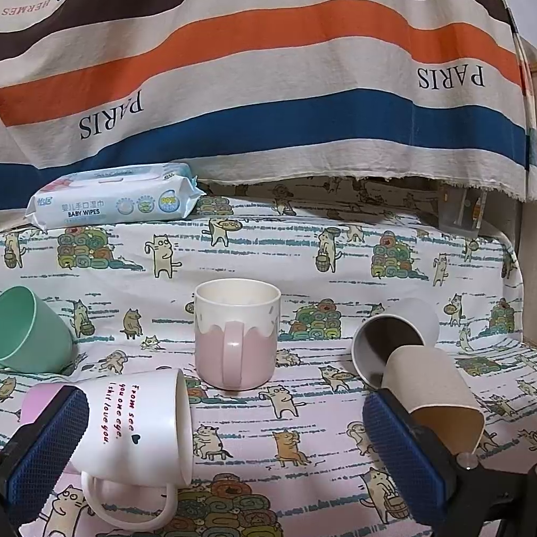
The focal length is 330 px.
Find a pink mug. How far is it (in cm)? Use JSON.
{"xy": [238, 314], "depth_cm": 27.8}
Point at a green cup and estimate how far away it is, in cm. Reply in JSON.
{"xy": [16, 321], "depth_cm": 33.5}
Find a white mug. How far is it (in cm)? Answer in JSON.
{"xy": [138, 439], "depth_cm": 16.2}
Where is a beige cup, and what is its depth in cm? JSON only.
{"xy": [424, 379], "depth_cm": 19.9}
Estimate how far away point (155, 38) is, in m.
0.35
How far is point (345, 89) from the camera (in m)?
0.32
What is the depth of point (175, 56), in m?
0.35
